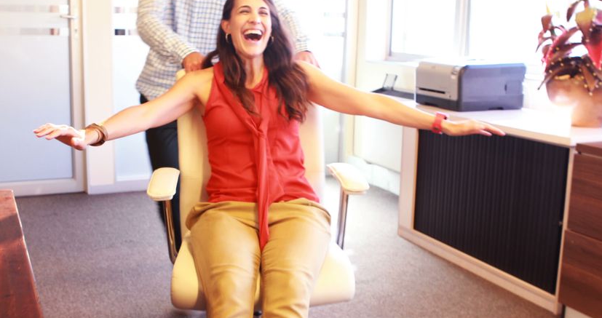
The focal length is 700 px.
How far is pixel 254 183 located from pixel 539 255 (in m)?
1.39

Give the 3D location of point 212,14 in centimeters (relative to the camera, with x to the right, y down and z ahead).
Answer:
(-33, -54, 260)

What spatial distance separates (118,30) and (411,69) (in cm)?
187

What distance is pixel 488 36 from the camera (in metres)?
4.10

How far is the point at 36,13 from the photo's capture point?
4275 millimetres

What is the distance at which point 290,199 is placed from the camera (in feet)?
6.73

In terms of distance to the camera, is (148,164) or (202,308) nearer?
(202,308)

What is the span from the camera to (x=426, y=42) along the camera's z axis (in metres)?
4.61

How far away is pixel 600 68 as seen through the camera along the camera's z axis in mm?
2715

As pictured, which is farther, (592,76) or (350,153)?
(350,153)

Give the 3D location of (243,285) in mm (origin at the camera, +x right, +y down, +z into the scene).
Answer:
(-143, 314, 1744)

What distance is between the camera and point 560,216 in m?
2.74

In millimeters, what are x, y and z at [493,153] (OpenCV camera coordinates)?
(836, -26, 3089)

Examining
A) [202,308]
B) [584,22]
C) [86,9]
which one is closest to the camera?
[202,308]

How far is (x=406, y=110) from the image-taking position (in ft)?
7.04

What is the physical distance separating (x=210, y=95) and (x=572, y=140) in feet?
4.50

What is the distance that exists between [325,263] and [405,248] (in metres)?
1.73

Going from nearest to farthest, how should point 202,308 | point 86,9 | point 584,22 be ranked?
1. point 202,308
2. point 584,22
3. point 86,9

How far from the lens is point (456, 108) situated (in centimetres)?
328

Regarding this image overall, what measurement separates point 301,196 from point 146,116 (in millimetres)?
508

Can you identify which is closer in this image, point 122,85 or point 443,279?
point 443,279

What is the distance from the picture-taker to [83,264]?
129 inches

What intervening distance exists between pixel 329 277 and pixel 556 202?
4.19 feet
